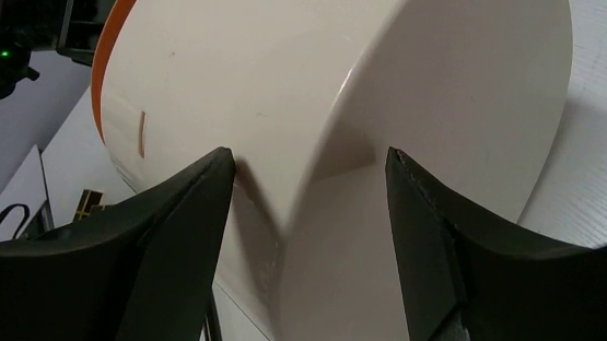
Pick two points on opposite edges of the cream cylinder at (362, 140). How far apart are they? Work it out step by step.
True size ≈ 27.6 cm
Opposite edges: (99, 126), (549, 151)
Size in the image = √((549 - 99)² + (151 - 126)²) = 451 px
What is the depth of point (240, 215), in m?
0.144
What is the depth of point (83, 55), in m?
0.300
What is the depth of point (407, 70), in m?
0.142
